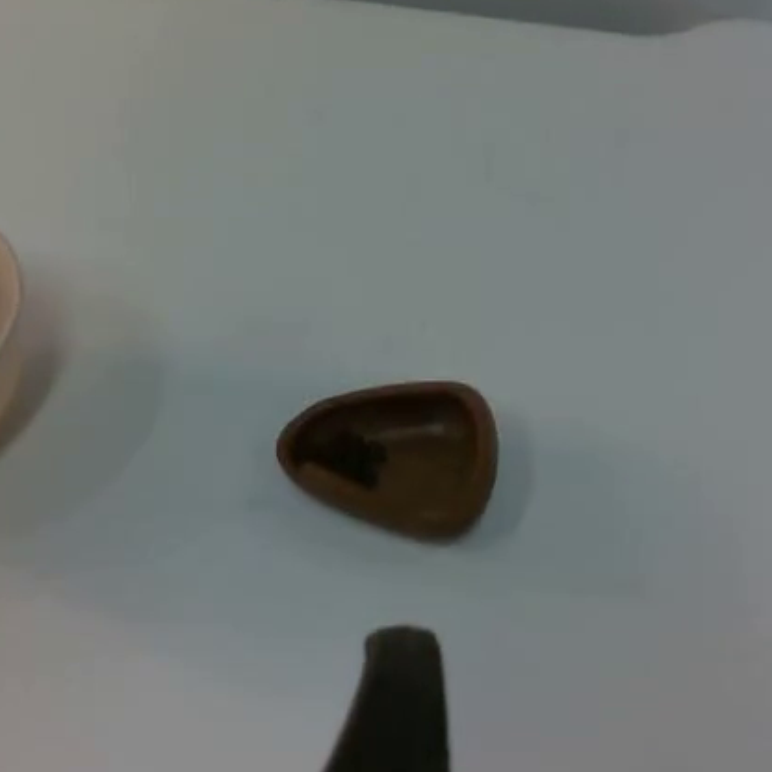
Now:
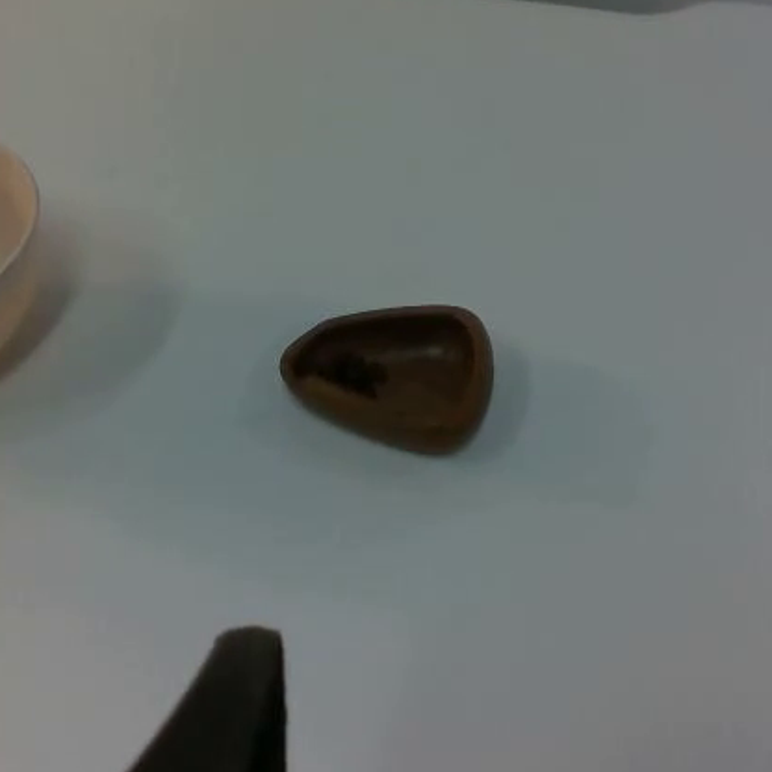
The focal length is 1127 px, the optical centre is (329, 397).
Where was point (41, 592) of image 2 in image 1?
[36, 705]
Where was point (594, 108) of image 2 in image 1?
[598, 144]
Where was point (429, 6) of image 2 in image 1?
[424, 30]
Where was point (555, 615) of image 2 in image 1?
[566, 723]
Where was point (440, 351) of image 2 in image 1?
[442, 428]
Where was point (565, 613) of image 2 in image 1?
[576, 720]
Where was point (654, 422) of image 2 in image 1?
[664, 502]
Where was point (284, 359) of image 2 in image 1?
[280, 443]
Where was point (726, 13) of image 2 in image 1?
[734, 32]
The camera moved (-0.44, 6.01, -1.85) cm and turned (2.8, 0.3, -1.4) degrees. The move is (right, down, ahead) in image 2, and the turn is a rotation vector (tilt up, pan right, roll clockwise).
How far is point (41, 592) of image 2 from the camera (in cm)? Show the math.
In image 1: (36, 705)
Lens distortion: small
With the camera's turn undone = (36, 705) rotated by (-2.8, -0.3, 1.4) degrees = (17, 758)
Shift in y = 758 - 592 = 166 px
Pixels from centre = 758 - 397 = 361 px
Depth = (focal length × move down - pixels from centre × move ahead) / shift = (1127 × 6.01 - 361 × (-1.85)) / 166 = (6773.27 - (-667.85)) / 166 = 7441.12 / 166 = 44.8 cm
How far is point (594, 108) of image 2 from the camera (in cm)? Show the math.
In image 1: (598, 144)
Lens distortion: small
With the camera's turn undone = (598, 144) rotated by (-2.8, -0.3, 1.4) degrees = (595, 208)
Shift in y = 208 - 108 = 100 px
Pixels from centre = 208 - 397 = -189 px
Depth = (focal length × move down - pixels from centre × move ahead) / shift = (1127 × 6.01 - (-189) × (-1.85)) / 100 = (6773.27 - 349.65) / 100 = 6423.62 / 100 = 64.2 cm
